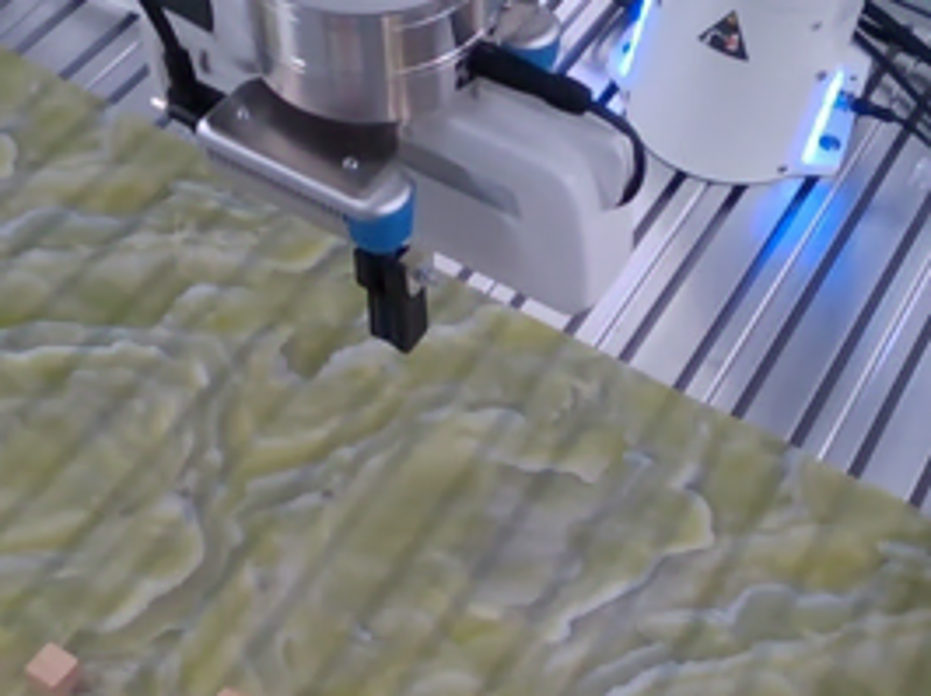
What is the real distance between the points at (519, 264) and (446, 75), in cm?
7.9
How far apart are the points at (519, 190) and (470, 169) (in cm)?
2.0
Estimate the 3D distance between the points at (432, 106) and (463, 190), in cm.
4.1
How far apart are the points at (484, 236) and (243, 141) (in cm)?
11.3
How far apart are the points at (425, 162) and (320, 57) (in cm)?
6.9
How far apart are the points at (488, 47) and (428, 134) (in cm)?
3.7
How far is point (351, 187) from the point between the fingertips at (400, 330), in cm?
10.7
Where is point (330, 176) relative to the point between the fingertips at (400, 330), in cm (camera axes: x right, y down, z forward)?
-2.2, -5.5, -9.0
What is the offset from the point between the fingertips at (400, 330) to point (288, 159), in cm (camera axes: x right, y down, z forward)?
-3.9, -6.3, -8.2
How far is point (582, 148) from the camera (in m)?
0.524
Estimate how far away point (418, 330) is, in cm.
67.6
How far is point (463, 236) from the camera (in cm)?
57.3
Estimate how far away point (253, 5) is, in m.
0.508
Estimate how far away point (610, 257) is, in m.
0.559
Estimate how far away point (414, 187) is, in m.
0.569
